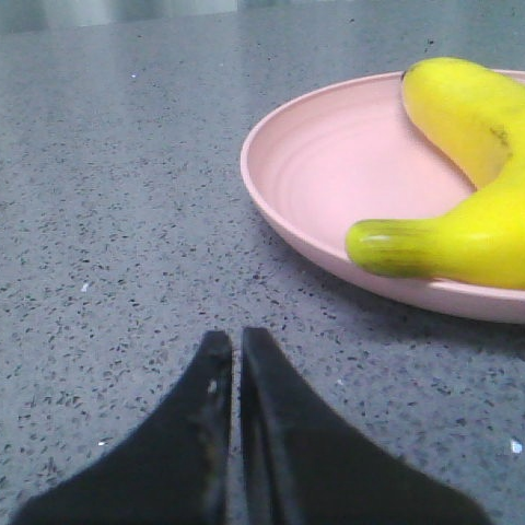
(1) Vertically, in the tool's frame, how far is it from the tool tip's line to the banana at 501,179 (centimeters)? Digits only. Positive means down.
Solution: -2.7
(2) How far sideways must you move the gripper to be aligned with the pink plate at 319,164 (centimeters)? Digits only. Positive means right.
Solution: +4.8
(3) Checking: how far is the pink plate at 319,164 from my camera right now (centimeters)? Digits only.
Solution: 27.8
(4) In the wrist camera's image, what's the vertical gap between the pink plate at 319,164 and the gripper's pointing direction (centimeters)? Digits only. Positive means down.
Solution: -1.1
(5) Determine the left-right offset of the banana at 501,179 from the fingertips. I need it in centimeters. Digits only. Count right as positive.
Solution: +9.1
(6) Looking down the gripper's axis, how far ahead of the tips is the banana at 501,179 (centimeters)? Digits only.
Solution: 7.8
